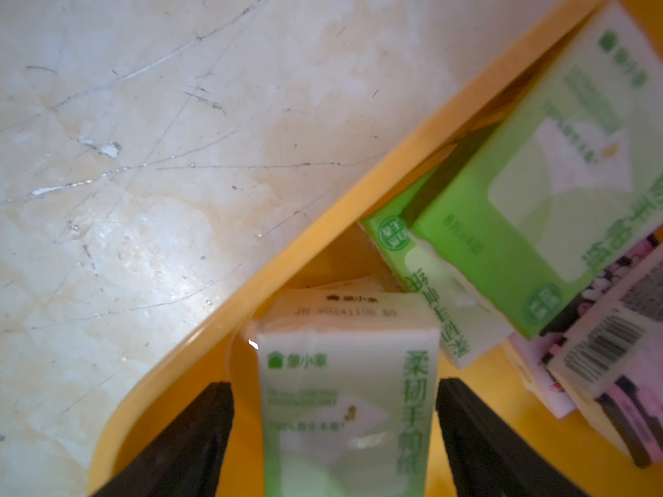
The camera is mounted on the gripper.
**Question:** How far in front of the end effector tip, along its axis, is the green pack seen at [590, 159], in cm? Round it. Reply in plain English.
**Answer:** To be level with the green pack seen at [590, 159], the gripper must still advance 2 centimeters.

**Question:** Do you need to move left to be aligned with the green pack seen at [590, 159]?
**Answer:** No

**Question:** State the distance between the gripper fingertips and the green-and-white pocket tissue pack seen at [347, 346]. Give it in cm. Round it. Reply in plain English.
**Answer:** The green-and-white pocket tissue pack seen at [347, 346] is located 3 centimeters from the end effector's fingertips.

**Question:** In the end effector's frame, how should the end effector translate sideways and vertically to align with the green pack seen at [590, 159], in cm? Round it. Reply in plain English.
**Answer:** In the tool frame, pointing the fingers straight at the green pack seen at [590, 159] calls for a shift of 7 centimeters to the right and 7 centimeters up.

